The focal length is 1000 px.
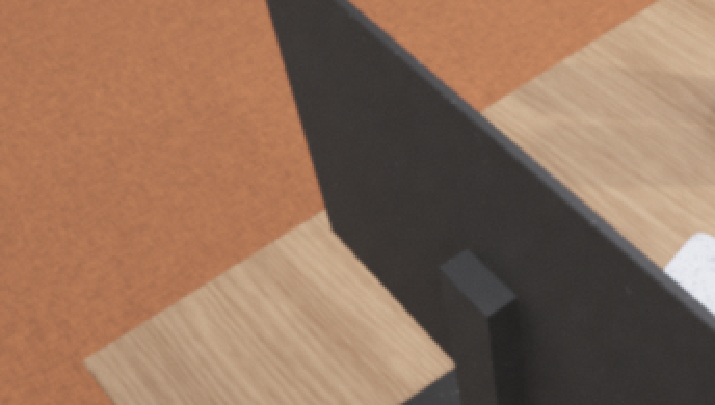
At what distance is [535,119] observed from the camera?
116.5 centimetres

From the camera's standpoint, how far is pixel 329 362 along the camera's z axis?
3.232 ft

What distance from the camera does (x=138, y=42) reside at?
2.421 meters

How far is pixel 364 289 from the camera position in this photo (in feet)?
3.403

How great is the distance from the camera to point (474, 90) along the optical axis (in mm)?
2152
